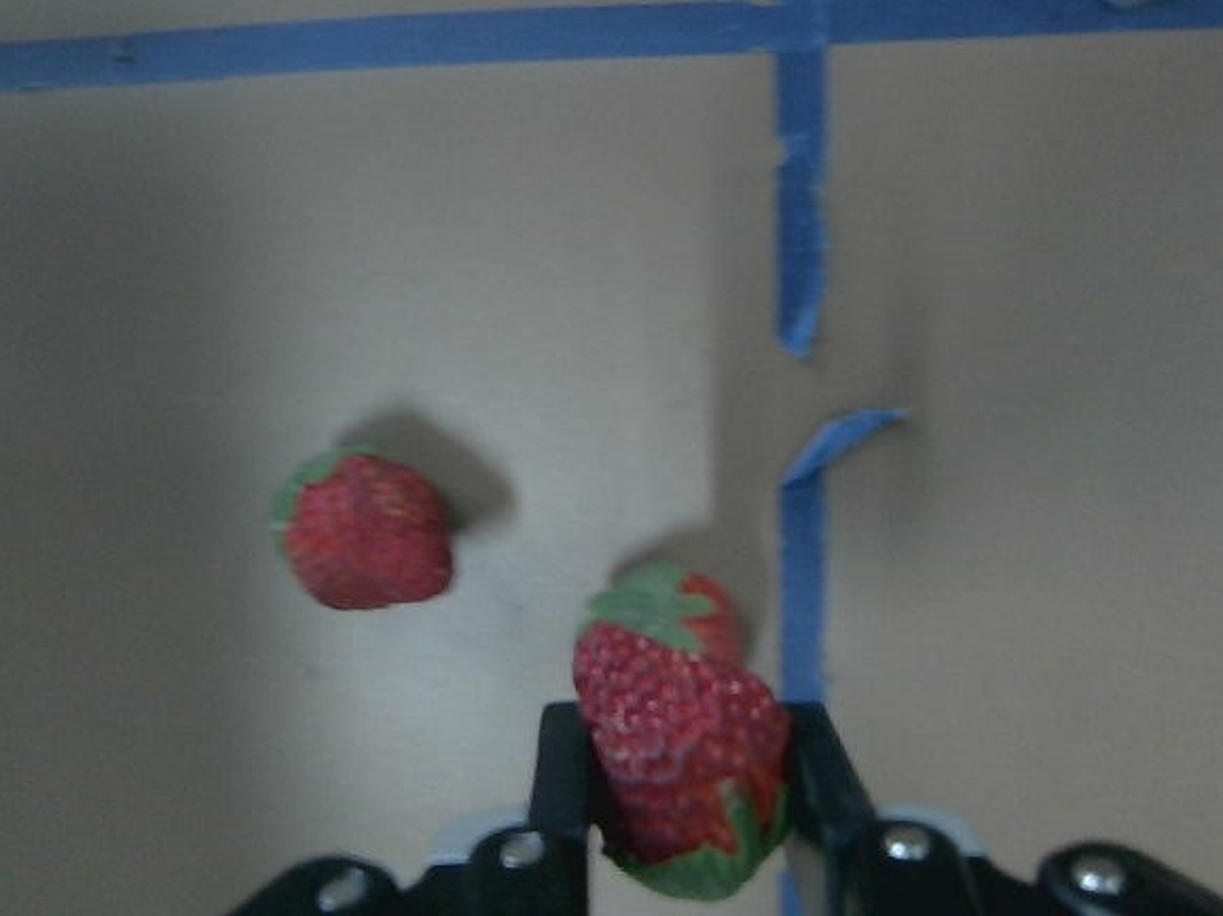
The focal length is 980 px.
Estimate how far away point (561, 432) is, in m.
0.205
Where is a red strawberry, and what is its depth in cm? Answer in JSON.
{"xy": [360, 523], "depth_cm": 18.4}
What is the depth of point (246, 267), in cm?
20.7
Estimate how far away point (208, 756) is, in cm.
22.7
